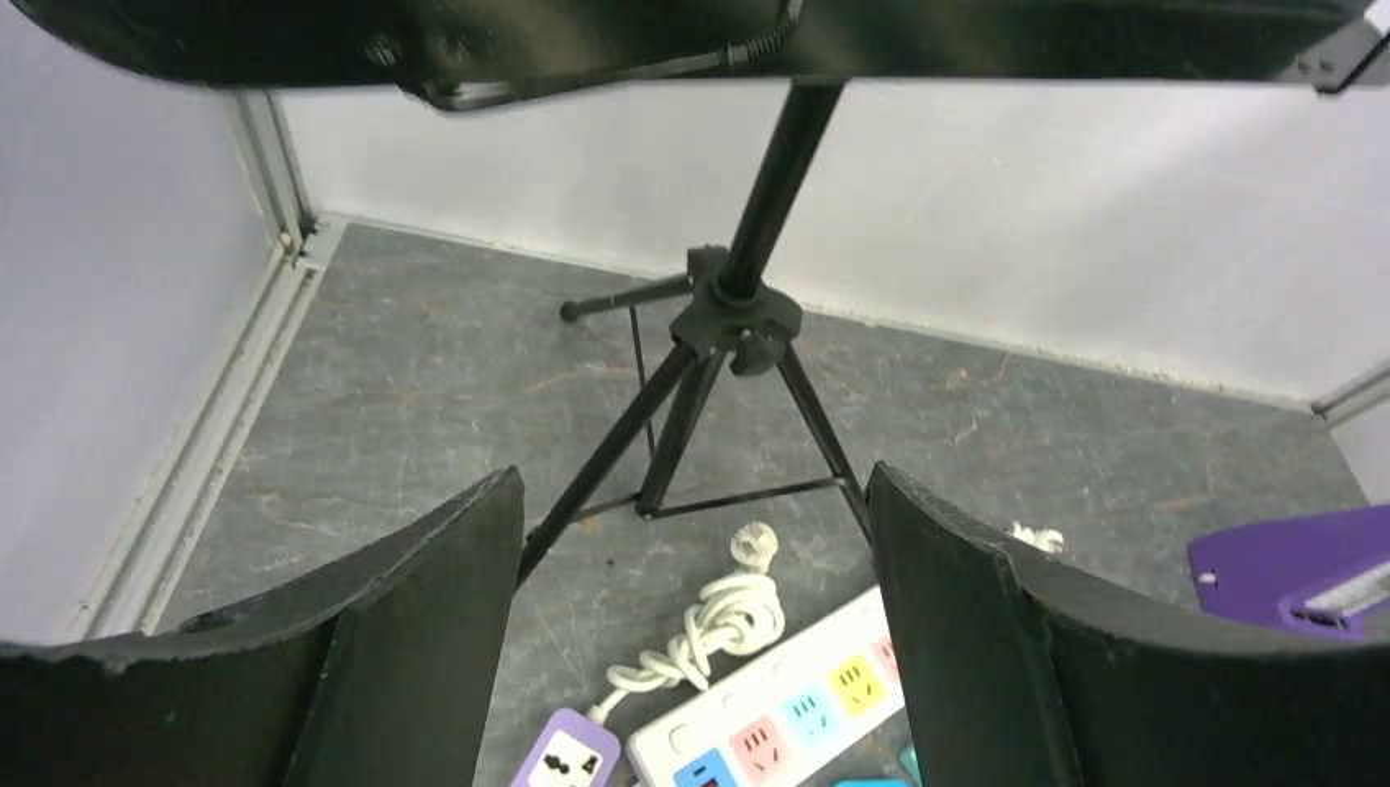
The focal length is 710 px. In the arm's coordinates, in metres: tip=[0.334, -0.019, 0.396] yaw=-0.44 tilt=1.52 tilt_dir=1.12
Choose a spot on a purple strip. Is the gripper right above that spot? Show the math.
Purple strip: at (567, 758)
Spot straight below the gripper: (571, 777)
Gap right in the image ≈ -0.005 m
Gap up in the image ≈ 0.006 m
Image right, in the arm's axes = (cos(yaw), sin(yaw)) = (cos(-0.44), sin(-0.44)) = (0.905, -0.426)
Image up, in the arm's axes = (-sin(yaw), cos(yaw)) = (0.426, 0.905)
Move = gap right * image right + gap up * image up = -0.005 * (0.905, -0.426) + 0.006 * (0.426, 0.905) = (-0.002, 0.008) m
Target = tip + move = (0.334, -0.019) + (-0.002, 0.008) = (0.332, -0.011) m
Distance to move = sqrt((-0.002)^2 + 0.008^2) = 0.008 m
Lined up (within 0.02 m)? 0.008 < 0.02, so yes
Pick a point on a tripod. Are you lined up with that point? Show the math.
Tripod: at (730, 327)
Spot straight below the gripper: (571, 777)
Gap right in the image ≈ 0.039 m
Gap up in the image ≈ 0.151 m
Image right, in the arm's axes = (cos(yaw), sin(yaw)) = (cos(-0.44), sin(-0.44)) = (0.905, -0.426)
Image up, in the arm's axes = (-sin(yaw), cos(yaw)) = (0.426, 0.905)
Move = gap right * image right + gap up * image up = 0.039 * (0.905, -0.426) + 0.151 * (0.426, 0.905) = (0.100, 0.120) m
Target = tip + move = (0.334, -0.019) + (0.100, 0.120) = (0.434, 0.101) m
Distance to move = sqrt(0.100^2 + 0.120^2) = 0.156 m
Lined up (within 0.02 m)? 0.156 >= 0.02, so no
